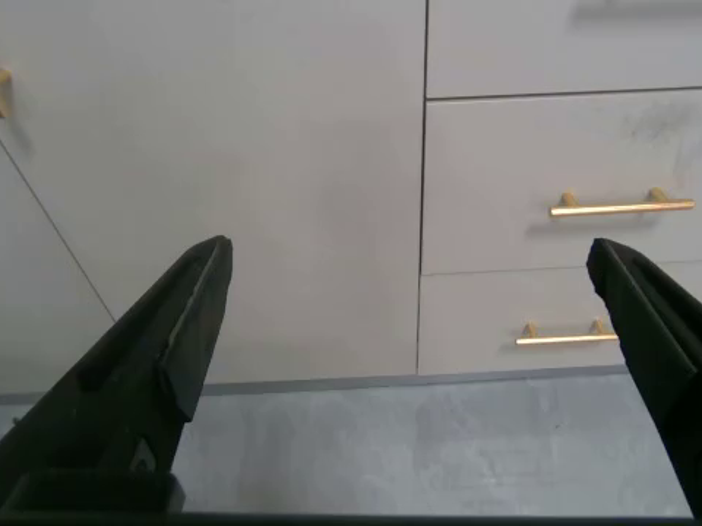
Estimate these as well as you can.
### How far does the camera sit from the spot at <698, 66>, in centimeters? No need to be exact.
42 centimeters

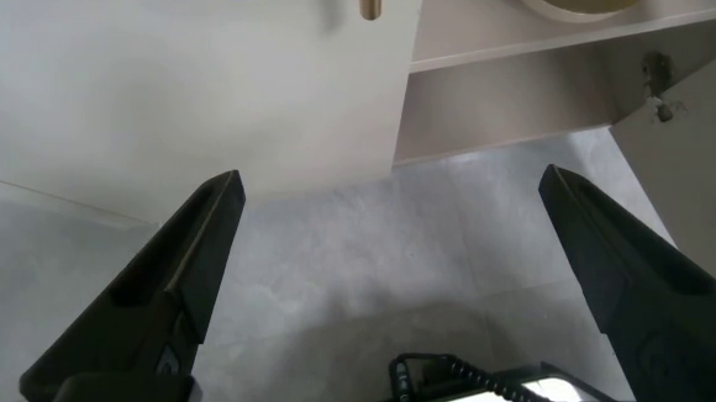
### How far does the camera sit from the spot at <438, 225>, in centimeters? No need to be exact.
72 centimeters

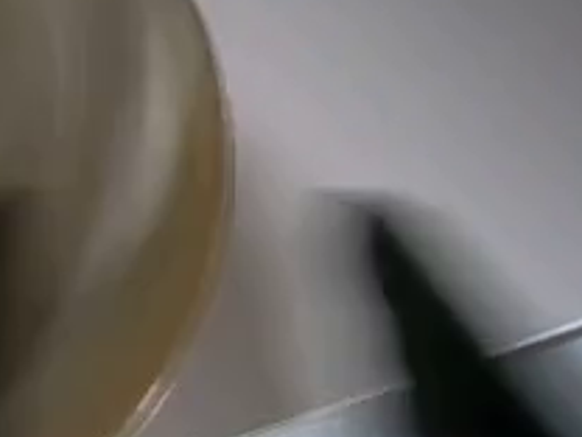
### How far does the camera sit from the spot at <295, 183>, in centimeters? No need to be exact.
19 centimeters

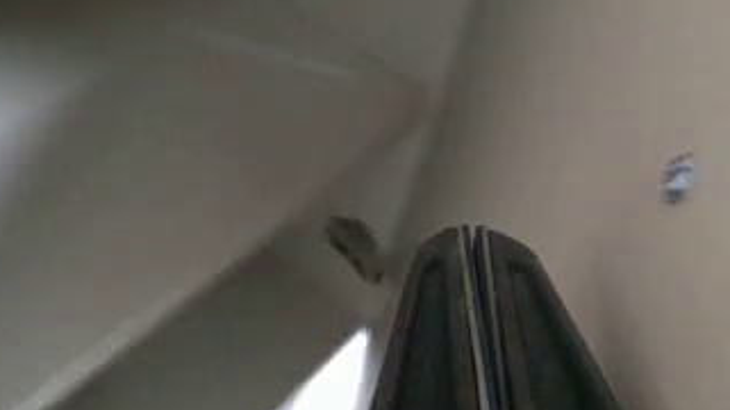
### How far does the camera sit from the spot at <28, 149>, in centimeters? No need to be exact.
41 centimeters

